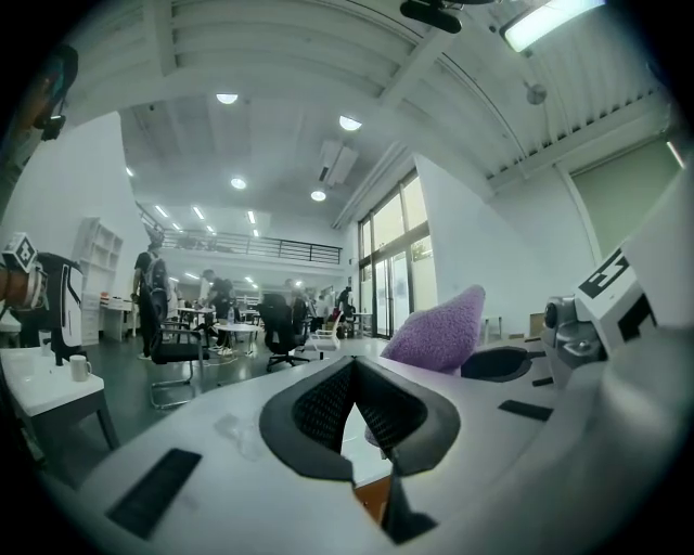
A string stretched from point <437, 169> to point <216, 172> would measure 6.15 metres.
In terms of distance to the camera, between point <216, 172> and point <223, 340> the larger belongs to point <216, 172>.
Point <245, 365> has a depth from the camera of 1.94 metres.
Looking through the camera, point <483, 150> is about 1.35 metres away.
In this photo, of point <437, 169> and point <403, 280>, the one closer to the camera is point <437, 169>.
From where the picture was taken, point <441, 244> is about 2.66 metres away.
